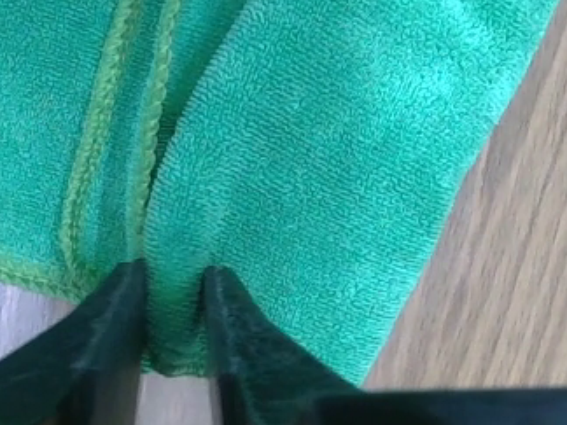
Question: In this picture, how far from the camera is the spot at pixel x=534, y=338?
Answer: 0.217m

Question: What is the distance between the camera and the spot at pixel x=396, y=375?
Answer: 0.208m

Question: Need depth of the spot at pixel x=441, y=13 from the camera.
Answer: 0.144m

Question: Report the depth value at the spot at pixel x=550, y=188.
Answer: 0.205m

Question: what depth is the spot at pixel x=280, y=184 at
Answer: 0.146m

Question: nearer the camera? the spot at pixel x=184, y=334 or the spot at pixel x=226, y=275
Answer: The spot at pixel x=226, y=275

